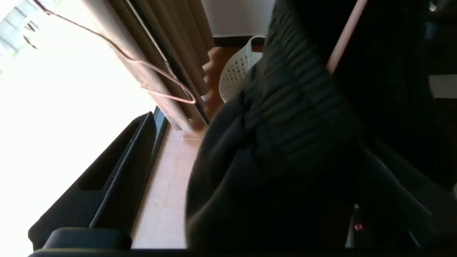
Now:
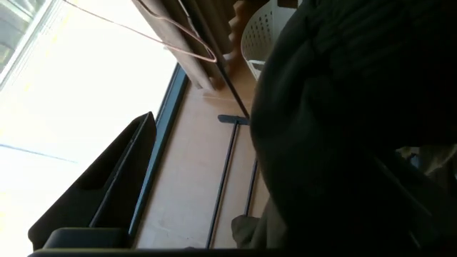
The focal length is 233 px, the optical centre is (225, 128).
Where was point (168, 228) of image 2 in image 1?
out of view
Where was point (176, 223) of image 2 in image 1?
out of view
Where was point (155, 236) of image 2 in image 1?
out of view
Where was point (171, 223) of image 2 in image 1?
out of view
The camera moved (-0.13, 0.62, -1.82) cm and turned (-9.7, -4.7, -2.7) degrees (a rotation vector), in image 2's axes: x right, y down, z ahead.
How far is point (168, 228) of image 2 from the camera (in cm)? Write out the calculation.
In image 1: out of view, so can't triangulate
Estimated depth ≈ 131.4 cm
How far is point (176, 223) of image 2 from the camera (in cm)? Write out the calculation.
In image 1: out of view, so can't triangulate
Estimated depth ≈ 131.3 cm
